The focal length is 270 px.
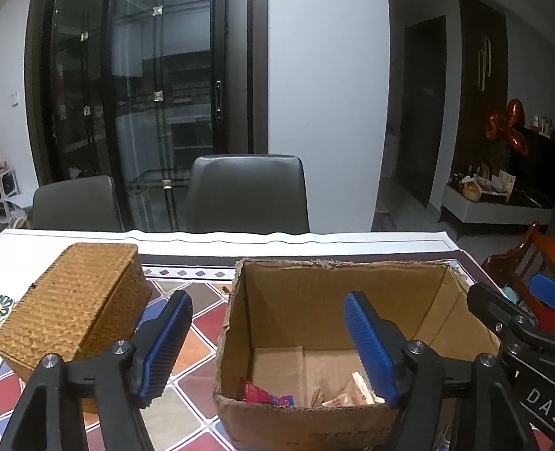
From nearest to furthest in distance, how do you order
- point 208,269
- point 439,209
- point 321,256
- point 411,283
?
point 411,283, point 208,269, point 321,256, point 439,209

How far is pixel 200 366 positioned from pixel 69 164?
6.070ft

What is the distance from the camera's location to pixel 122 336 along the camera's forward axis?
30.3 cm

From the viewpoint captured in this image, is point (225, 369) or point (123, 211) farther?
point (123, 211)

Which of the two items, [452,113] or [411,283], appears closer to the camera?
[411,283]

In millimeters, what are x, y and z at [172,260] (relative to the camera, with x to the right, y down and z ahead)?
(-213, 71, 510)

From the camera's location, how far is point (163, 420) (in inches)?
8.84

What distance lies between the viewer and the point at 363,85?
3.670 feet

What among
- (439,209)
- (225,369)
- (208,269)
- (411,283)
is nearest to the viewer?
(225,369)

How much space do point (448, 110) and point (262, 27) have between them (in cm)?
201.6

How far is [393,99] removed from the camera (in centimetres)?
298.9

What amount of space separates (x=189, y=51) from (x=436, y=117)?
242.4cm

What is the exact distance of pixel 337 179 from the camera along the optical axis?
1.35 metres

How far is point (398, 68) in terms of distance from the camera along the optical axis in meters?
2.78

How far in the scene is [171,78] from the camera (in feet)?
3.85

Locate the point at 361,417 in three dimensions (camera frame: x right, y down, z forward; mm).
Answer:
(57, 126, 136)

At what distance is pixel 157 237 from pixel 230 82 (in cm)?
96.9

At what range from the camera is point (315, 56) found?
105.1 cm

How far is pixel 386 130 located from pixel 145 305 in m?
3.53

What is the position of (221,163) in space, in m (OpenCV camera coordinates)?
(-0.182, -0.201, 0.839)

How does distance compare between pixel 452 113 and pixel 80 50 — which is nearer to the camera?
pixel 80 50

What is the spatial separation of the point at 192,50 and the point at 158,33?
0.778 feet

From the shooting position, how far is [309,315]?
28.8 cm
